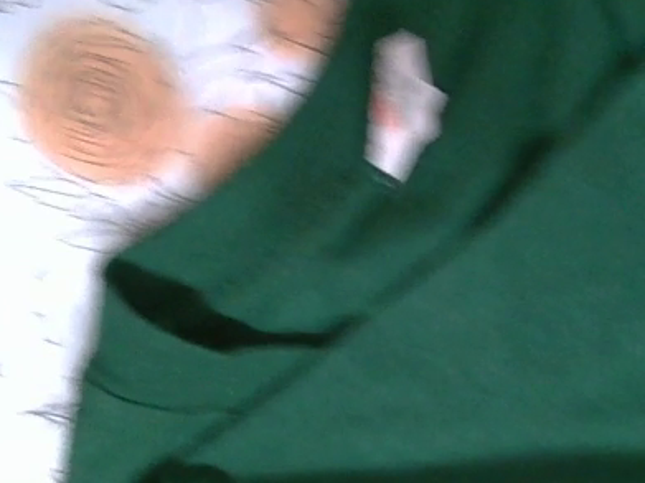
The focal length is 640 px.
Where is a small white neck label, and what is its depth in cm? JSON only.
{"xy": [403, 101], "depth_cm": 16.8}
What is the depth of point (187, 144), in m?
0.166
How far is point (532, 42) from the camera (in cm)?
16.7
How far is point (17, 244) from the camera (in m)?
0.168
